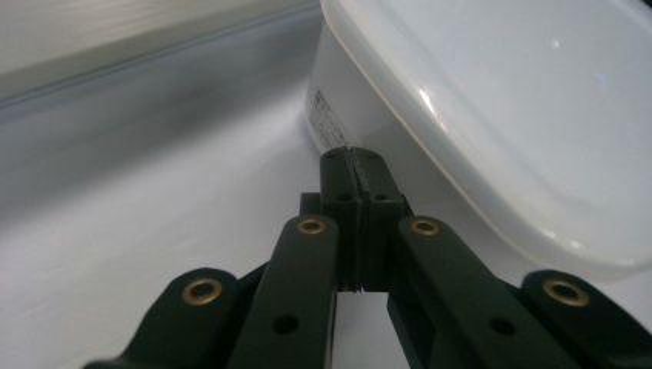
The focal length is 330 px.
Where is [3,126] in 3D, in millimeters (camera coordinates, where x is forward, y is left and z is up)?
(112, 109, 20)

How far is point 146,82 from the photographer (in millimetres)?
135

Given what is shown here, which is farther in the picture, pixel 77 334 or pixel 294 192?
pixel 294 192

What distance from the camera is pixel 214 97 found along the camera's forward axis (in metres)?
0.140

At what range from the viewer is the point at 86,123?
120 millimetres

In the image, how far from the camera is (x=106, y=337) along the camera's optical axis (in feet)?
0.304

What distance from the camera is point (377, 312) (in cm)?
10.9

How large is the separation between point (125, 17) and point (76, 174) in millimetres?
66

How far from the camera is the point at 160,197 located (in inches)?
4.52

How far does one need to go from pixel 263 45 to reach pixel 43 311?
132 mm

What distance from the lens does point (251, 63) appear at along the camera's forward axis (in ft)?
0.502

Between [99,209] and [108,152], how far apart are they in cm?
2.2

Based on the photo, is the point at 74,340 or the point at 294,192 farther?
the point at 294,192

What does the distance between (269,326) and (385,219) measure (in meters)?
0.042

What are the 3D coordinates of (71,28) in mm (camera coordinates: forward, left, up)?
(122, 94, 58)

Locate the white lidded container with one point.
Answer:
[498,116]

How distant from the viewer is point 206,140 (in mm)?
129
